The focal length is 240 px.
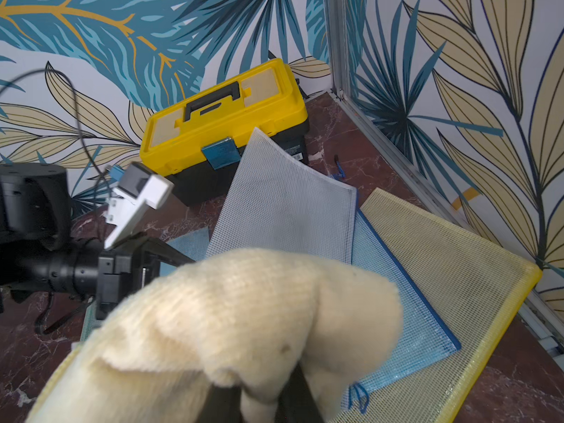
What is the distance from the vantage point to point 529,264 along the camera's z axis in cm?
36.3

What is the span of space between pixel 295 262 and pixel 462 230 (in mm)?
432

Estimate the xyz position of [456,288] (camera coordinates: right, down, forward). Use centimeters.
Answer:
(25.2, 10.5, 37.8)

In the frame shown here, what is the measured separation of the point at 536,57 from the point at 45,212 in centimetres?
50.3

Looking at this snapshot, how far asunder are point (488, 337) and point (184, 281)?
0.421m

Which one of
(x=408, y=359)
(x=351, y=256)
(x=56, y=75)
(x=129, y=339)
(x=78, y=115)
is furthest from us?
(x=78, y=115)

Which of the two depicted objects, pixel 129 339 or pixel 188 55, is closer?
pixel 129 339

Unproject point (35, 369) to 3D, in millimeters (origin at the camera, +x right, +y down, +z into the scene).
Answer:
(-560, 336, 483)

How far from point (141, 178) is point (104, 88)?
48.5cm

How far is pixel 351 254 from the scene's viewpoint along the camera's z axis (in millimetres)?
438

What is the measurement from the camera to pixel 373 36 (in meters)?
0.493

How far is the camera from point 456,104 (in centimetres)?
37.0

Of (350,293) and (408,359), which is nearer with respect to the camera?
(350,293)

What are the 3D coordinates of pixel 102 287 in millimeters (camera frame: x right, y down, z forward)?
(-187, 74, 229)

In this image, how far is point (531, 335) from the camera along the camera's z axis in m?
0.339

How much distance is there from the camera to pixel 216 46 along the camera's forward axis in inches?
22.23

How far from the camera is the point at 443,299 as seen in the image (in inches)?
14.75

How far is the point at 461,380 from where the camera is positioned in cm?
32.3

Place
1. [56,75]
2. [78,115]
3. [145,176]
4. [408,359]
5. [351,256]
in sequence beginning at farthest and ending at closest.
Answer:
[78,115] > [56,75] > [351,256] > [408,359] > [145,176]

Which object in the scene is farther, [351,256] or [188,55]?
[188,55]

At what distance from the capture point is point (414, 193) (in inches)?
18.83

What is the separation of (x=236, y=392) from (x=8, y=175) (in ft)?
0.914

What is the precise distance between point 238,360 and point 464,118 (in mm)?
435
